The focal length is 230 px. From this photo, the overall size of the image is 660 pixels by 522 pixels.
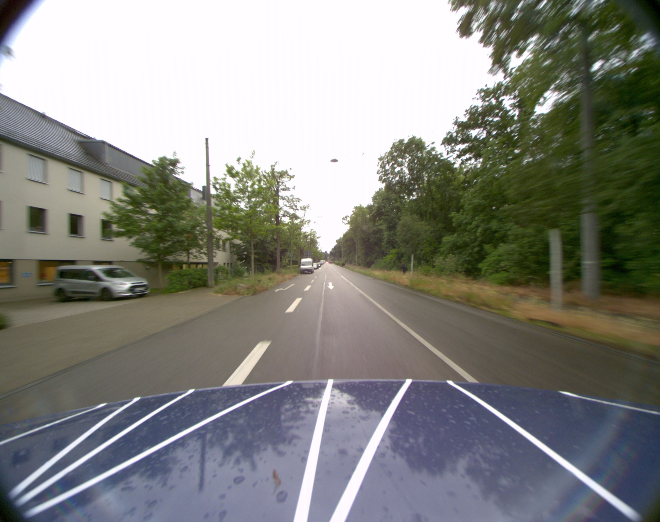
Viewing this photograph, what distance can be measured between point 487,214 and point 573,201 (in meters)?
17.2

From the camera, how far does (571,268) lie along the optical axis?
37.1ft

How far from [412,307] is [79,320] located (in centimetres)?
1137

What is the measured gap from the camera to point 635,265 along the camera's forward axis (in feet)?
31.8

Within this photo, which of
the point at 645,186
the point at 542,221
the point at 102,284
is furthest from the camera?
the point at 102,284

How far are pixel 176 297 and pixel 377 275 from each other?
18431 millimetres

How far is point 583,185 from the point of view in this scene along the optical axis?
476 cm

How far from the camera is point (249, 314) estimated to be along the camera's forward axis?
27.0 feet

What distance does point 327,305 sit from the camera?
9.09 metres

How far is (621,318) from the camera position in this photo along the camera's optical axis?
7.31m

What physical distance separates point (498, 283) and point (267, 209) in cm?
1652

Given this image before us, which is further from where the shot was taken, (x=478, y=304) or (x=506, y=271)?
(x=506, y=271)

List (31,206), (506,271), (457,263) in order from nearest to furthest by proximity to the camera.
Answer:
(31,206)
(506,271)
(457,263)

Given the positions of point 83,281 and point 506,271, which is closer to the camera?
point 83,281

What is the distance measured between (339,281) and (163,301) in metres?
12.7

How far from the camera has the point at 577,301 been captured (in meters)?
8.83

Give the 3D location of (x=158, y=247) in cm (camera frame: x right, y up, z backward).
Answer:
(-970, 91, -1298)

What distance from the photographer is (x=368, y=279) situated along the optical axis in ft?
78.4

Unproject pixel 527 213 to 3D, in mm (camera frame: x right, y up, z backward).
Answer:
(5039, 1292, -5958)

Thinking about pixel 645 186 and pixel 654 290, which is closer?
pixel 654 290

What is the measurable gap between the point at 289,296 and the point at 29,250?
46.2 ft

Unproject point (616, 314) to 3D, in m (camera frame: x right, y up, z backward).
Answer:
(9.29, -1.65, -7.54)

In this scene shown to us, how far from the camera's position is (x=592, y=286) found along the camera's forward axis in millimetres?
8643
